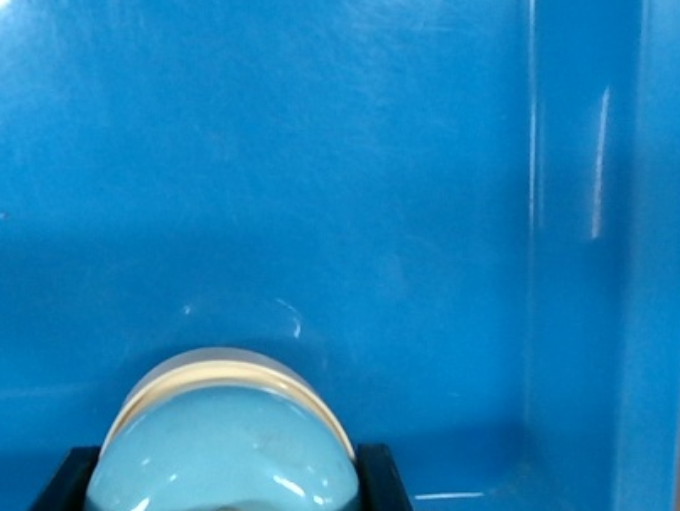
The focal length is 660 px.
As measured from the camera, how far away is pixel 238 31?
15.9 cm

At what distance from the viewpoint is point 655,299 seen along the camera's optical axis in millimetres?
150

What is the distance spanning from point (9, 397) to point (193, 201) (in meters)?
0.074

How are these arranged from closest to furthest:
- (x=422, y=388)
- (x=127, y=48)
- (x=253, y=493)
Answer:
(x=253, y=493) < (x=127, y=48) < (x=422, y=388)

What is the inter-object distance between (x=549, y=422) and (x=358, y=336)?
0.174ft

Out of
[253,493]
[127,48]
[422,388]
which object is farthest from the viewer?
[422,388]

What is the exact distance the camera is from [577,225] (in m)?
0.158

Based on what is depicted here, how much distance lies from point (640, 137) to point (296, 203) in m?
0.079

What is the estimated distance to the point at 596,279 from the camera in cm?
15.6

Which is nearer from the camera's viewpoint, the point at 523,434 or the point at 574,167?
the point at 574,167

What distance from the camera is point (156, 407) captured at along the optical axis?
5.14 inches

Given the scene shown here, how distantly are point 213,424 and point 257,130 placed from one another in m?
0.075

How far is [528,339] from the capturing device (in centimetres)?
17.7

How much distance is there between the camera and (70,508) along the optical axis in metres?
0.127

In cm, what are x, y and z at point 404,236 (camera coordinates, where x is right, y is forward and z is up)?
(1.6, 17.1, 0.5)

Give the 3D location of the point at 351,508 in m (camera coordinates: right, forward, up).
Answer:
(0.002, 0.130, -0.050)

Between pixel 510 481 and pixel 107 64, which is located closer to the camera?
pixel 107 64

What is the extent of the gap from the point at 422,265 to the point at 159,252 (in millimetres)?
68

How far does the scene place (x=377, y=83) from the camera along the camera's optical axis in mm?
164

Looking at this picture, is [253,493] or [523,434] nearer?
[253,493]

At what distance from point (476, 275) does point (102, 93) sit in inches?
4.20

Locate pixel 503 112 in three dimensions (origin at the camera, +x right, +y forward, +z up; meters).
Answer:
(0.041, 0.168, 0.036)

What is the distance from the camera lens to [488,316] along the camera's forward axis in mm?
176
